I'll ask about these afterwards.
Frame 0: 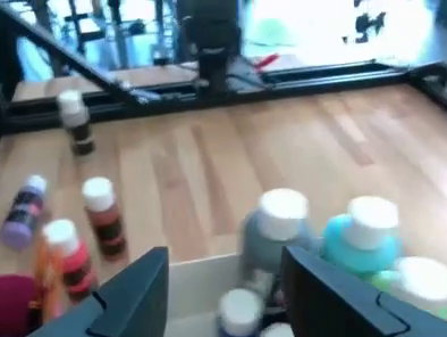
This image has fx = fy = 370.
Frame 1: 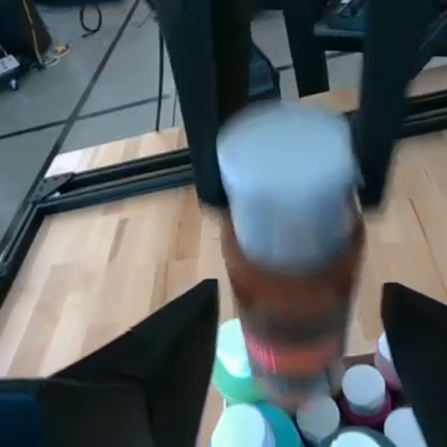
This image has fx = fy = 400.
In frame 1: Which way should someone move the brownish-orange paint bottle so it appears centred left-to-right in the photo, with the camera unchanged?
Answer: left
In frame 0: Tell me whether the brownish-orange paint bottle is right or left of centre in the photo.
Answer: left
